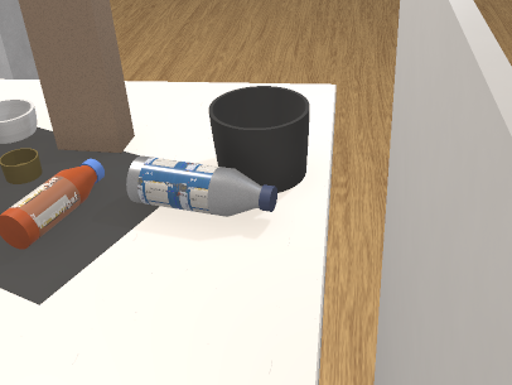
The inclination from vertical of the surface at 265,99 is 2°.
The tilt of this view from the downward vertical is 56°.
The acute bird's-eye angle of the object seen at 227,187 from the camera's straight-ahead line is 68°.
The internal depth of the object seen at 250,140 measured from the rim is 3 in.
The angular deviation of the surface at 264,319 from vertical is 90°.
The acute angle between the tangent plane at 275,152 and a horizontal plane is 87°.
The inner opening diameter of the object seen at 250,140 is 5 in.
